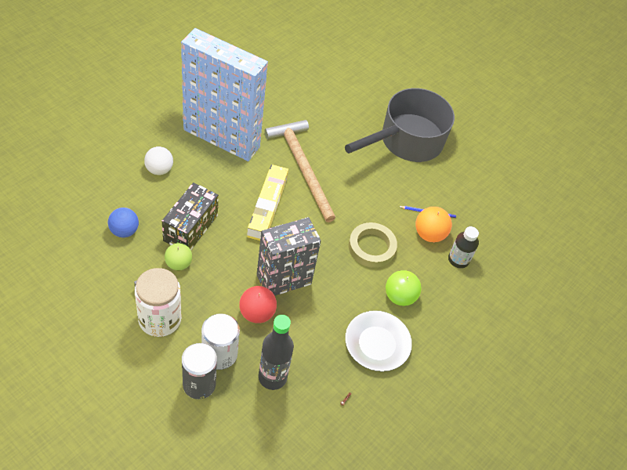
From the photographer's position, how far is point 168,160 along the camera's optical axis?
185.6cm

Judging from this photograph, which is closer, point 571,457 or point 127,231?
point 571,457

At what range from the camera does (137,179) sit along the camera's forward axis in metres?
1.880

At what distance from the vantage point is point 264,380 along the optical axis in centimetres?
159.0

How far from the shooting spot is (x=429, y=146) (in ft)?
6.464

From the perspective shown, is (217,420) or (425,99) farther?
(425,99)

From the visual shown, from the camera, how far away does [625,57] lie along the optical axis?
235.0 cm

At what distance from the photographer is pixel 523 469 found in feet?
5.175

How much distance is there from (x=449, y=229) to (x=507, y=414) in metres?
0.440

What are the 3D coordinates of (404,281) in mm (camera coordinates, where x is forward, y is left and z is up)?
(1716, -197, -101)

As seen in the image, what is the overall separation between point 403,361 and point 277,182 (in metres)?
0.519

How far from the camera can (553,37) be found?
7.755ft

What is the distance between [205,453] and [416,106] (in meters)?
1.056

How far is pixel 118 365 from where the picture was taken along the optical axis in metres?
1.605

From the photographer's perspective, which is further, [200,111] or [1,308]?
[200,111]

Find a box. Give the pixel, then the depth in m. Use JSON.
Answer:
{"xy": [288, 256], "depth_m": 1.625}

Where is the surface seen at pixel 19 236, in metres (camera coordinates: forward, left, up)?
(1.751, 0.648, -0.004)

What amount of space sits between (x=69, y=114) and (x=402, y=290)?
36.94 inches
